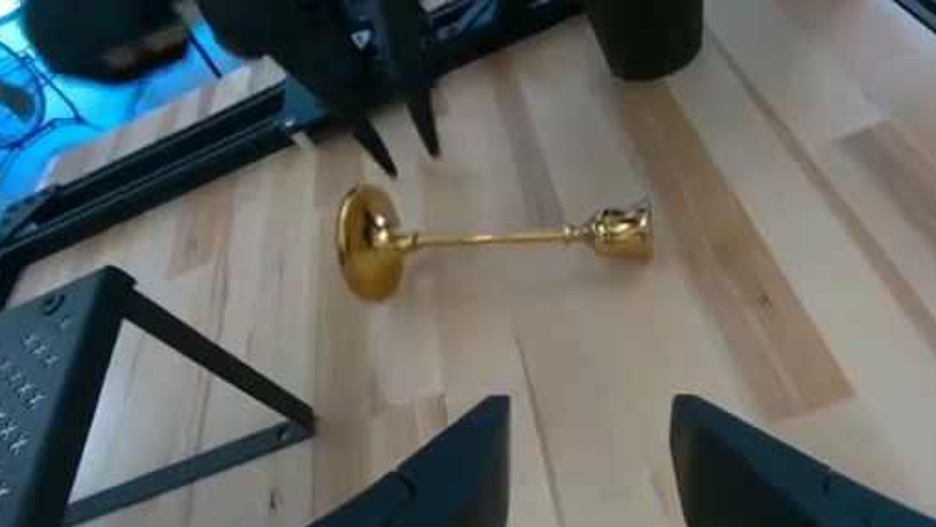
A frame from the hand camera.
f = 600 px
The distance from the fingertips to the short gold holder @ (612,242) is 22.7cm.
